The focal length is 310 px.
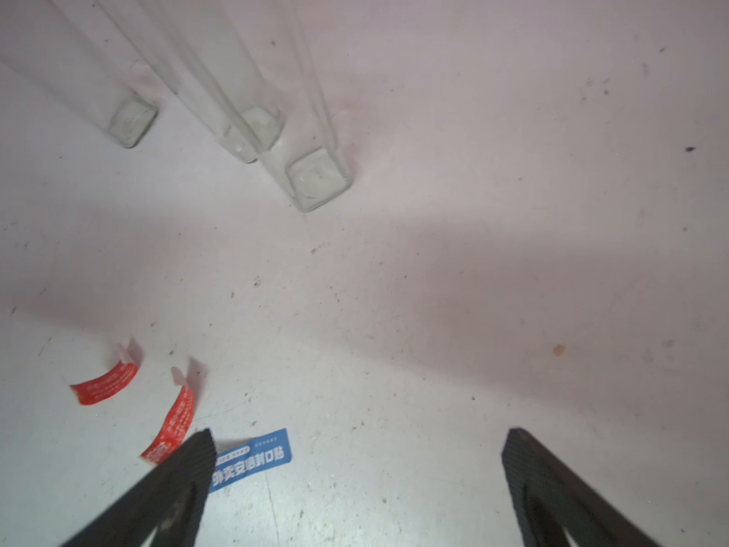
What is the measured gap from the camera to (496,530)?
0.622 feet

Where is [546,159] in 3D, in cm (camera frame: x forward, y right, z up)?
(24.6, 14.5, 8.4)

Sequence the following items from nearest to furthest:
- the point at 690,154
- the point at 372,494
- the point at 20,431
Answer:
the point at 372,494
the point at 690,154
the point at 20,431

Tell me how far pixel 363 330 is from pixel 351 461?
8.3 centimetres

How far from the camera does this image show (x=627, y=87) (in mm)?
251

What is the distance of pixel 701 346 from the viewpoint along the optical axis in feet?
0.65

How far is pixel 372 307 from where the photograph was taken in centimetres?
23.7

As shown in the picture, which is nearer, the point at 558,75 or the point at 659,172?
the point at 659,172

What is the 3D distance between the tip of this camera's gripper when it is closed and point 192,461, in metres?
0.05

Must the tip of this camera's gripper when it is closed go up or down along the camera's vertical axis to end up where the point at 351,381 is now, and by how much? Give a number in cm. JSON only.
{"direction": "down", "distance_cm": 2.3}

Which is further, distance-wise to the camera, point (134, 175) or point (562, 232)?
point (134, 175)

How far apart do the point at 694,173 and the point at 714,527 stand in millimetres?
210

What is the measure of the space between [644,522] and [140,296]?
0.39 m

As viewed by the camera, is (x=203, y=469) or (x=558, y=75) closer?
(x=203, y=469)

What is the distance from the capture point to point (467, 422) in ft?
0.68

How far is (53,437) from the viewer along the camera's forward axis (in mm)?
251

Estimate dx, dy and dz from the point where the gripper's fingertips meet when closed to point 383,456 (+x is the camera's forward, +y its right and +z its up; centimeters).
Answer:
(11.4, 1.3, -6.6)

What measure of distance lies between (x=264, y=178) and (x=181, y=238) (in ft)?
0.30

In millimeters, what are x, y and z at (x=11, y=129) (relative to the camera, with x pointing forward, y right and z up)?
(358, -421, 160)

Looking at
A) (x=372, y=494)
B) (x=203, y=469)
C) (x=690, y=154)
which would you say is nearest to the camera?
(x=203, y=469)

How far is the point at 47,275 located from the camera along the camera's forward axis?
29.4 cm

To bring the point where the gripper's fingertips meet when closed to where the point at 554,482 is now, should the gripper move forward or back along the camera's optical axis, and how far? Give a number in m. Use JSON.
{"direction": "back", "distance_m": 0.023}

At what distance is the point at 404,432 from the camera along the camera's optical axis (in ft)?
0.69

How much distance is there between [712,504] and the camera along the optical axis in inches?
6.99

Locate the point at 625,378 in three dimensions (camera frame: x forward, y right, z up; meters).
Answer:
(0.199, 0.168, -0.063)

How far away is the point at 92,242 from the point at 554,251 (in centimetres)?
41.1

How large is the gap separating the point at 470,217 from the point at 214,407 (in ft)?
0.80
